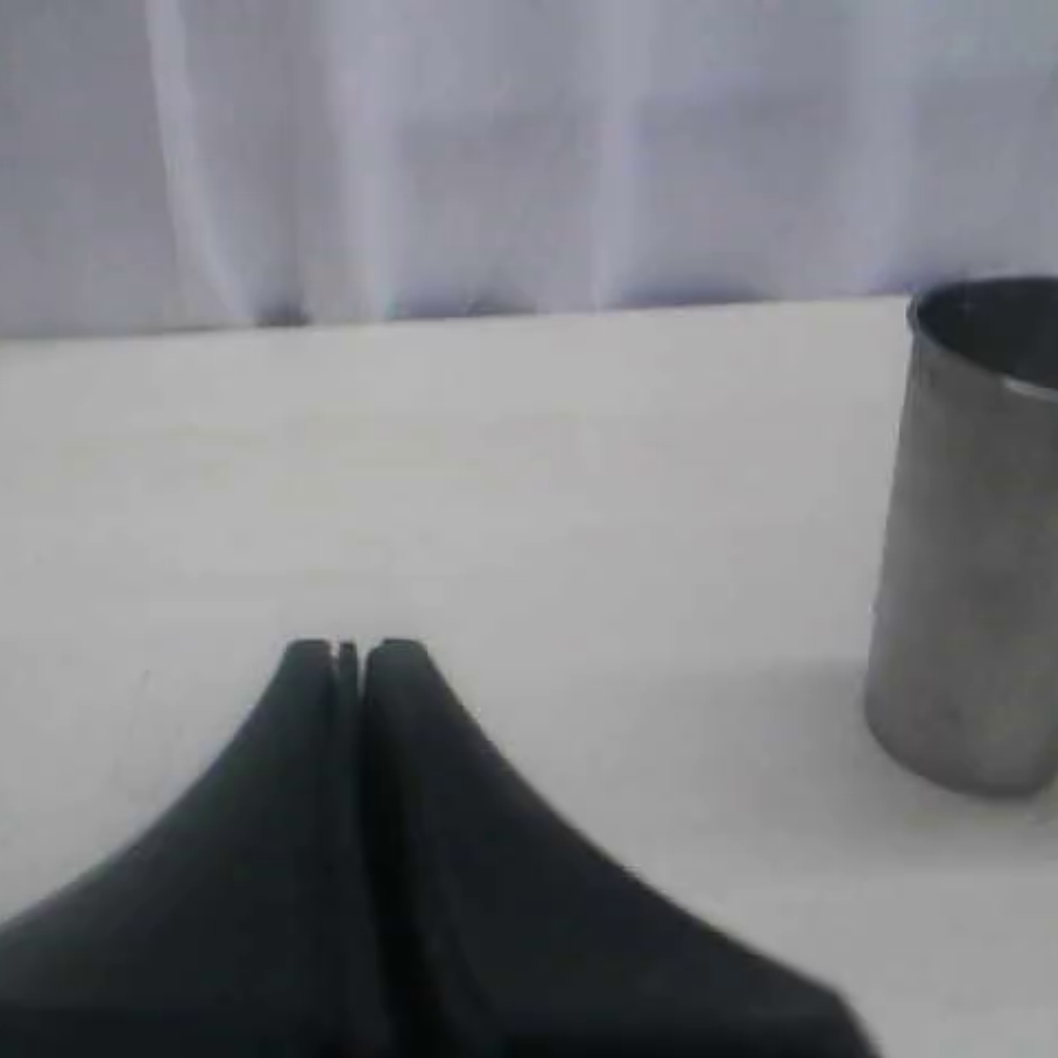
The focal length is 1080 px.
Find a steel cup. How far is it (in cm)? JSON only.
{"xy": [981, 552], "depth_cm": 30.8}
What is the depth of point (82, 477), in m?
0.537
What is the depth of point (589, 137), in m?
0.634
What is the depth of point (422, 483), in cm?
51.6
